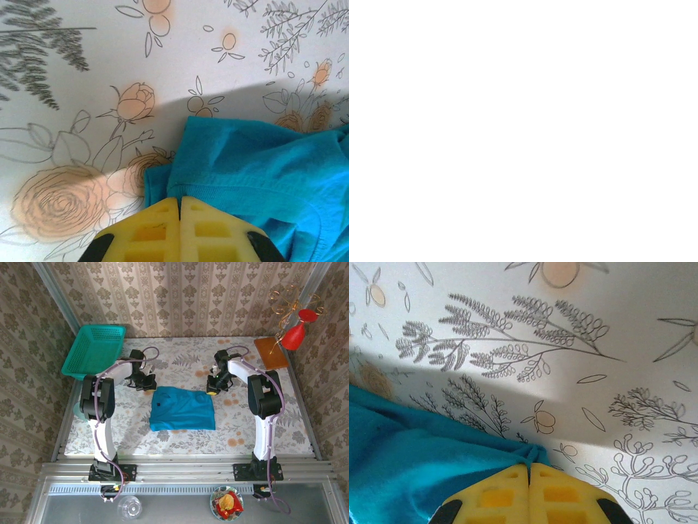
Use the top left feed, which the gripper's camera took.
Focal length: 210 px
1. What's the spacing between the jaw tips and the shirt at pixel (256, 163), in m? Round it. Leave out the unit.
0.05
